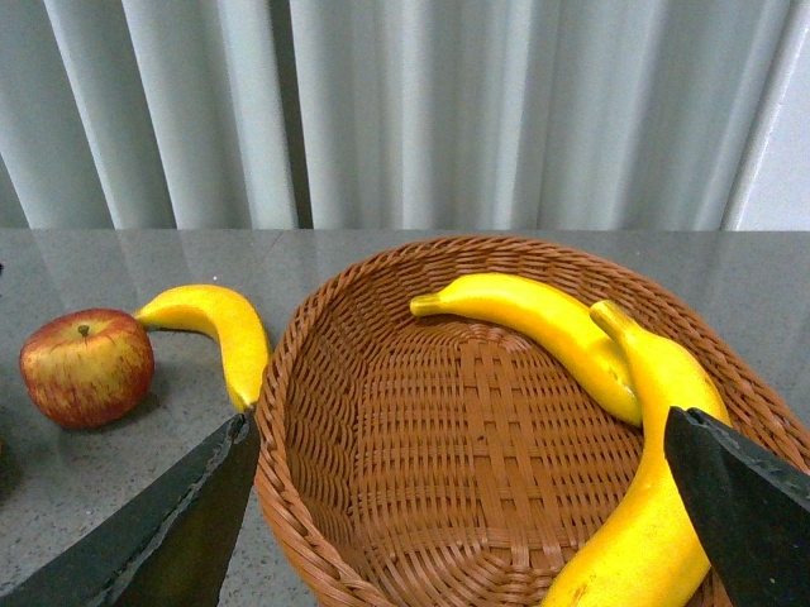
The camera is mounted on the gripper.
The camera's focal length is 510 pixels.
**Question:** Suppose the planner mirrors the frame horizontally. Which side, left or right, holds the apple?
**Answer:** Right

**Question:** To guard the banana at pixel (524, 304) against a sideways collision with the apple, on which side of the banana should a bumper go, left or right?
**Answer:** Left

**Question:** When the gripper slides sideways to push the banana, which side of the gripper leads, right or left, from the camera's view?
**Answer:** Right

